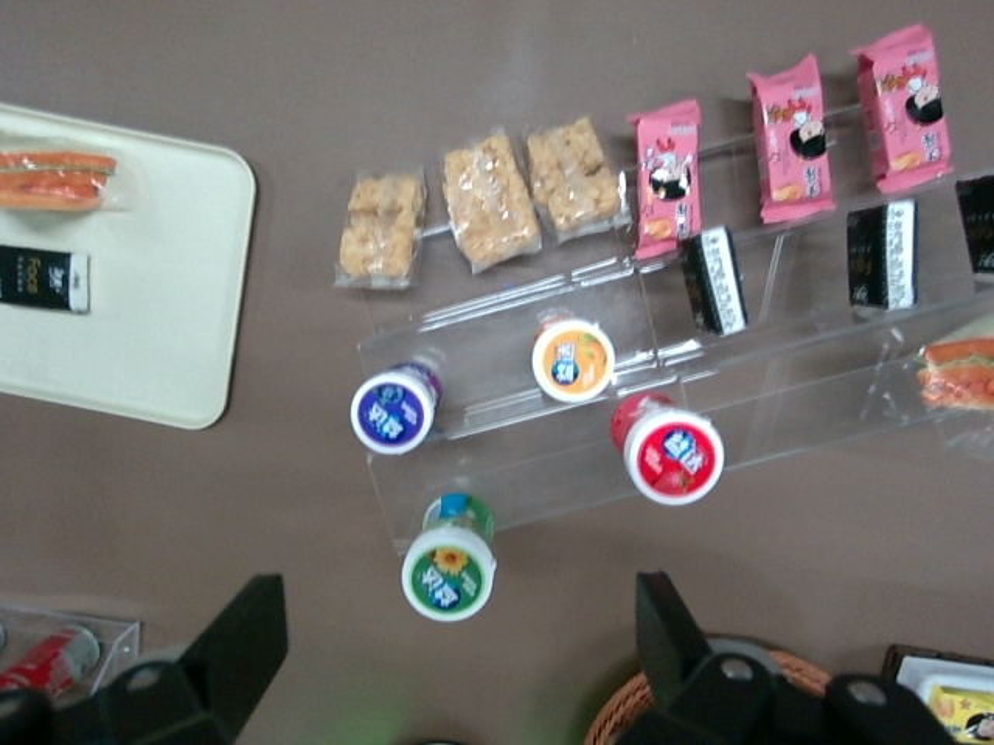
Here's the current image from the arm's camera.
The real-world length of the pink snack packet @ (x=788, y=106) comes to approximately 11.5 centimetres.
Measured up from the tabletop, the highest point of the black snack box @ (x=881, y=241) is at 14.4 centimetres.
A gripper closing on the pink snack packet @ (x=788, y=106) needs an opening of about 5.2 centimetres.
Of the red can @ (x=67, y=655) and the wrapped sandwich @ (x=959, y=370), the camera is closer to the wrapped sandwich.
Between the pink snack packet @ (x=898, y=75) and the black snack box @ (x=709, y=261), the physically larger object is the pink snack packet.
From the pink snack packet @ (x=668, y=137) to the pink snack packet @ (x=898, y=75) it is 18.7 centimetres.
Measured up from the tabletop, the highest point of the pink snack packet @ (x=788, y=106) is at 6.6 centimetres.
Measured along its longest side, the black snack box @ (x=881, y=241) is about 7.1 centimetres.
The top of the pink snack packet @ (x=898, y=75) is 6.7 centimetres above the tabletop.
